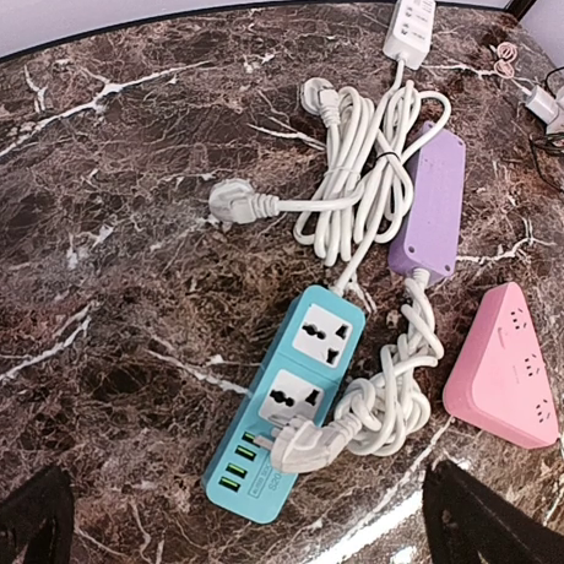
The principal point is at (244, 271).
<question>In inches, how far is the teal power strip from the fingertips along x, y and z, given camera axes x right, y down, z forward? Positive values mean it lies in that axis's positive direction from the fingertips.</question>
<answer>(1.5, 0.1, 6.8)</answer>
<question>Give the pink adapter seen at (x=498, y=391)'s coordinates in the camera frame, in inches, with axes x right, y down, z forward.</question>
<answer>(7.5, 3.5, 10.5)</answer>
